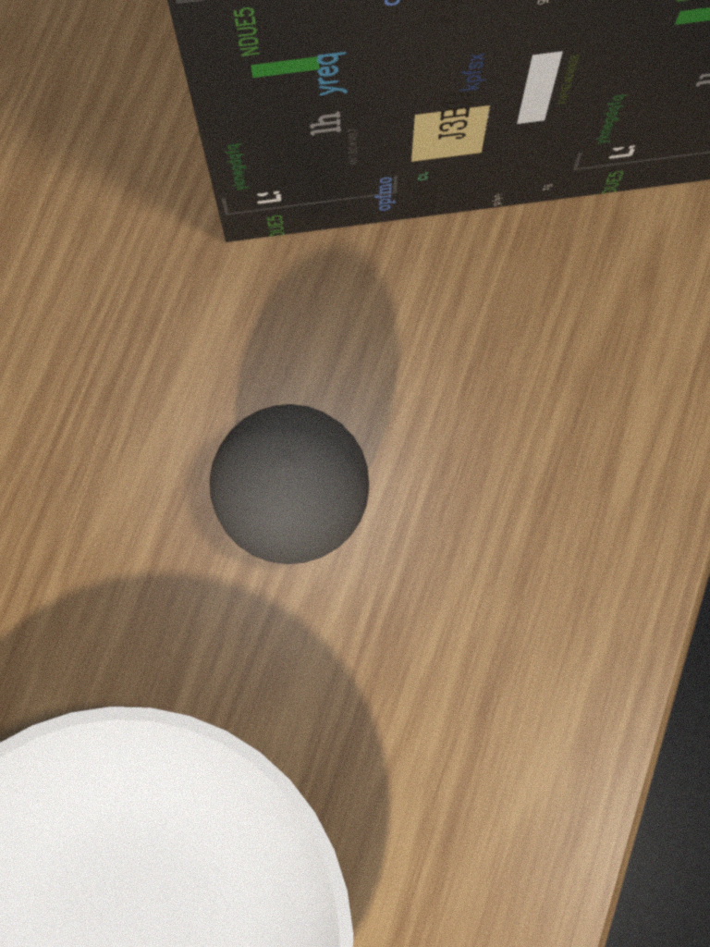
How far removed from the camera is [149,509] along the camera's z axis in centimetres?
34.3

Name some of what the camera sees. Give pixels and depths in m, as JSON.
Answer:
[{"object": "ball", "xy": [289, 484], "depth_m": 0.304}]

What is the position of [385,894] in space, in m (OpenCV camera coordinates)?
(0.007, 0.103, 0.319)

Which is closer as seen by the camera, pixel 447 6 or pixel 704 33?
pixel 447 6

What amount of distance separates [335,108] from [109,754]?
0.162 metres

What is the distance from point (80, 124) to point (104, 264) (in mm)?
44

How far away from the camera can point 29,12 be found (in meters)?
0.381

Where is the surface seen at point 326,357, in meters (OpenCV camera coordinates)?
(-0.008, -0.032, 0.354)

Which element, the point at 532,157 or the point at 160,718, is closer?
the point at 160,718

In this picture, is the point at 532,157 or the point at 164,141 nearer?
the point at 532,157

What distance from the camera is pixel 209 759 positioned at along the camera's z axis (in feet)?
1.014

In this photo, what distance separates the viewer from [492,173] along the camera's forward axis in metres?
0.343

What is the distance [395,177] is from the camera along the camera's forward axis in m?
0.337

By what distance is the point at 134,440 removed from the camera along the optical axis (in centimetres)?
34.8

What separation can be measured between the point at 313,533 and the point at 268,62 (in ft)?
0.351

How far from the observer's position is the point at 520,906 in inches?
12.51

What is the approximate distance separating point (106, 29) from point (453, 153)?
120 mm

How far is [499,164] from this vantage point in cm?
33.8
